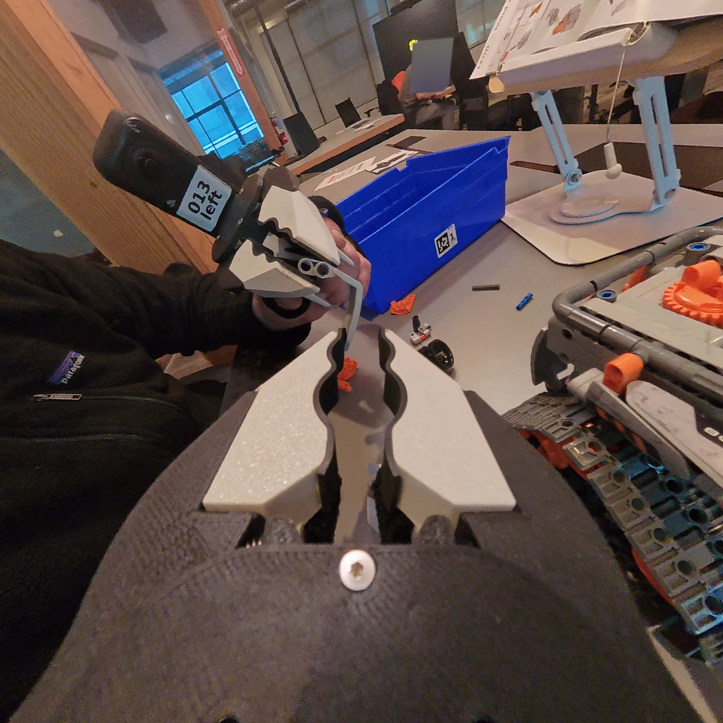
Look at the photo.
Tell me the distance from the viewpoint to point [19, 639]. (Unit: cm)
about 18.7 cm
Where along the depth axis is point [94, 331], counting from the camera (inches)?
about 12.3 in
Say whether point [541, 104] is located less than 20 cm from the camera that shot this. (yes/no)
no
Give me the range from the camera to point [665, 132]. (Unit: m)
about 0.288 m
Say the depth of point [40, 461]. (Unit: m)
about 0.222 m
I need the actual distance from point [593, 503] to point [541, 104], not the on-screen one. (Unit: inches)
about 18.0 in
